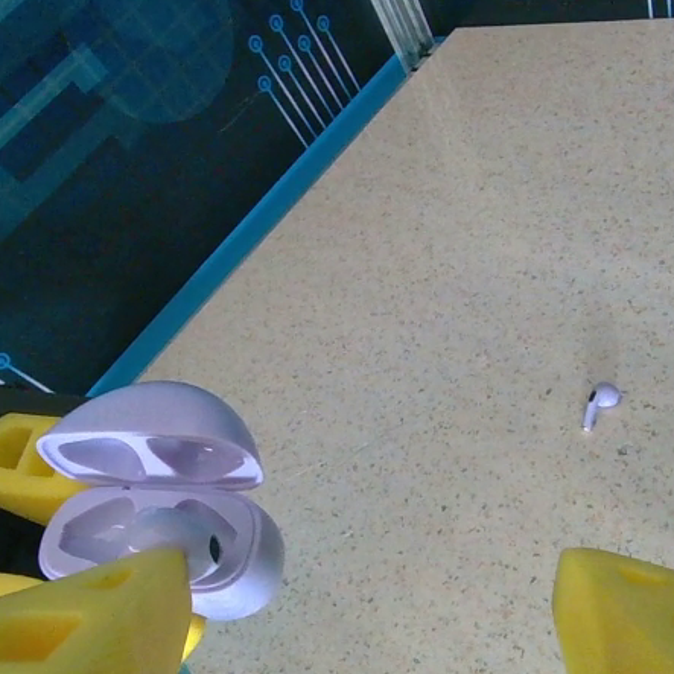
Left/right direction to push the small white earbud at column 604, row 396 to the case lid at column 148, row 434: left.
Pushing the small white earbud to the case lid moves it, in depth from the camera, closer
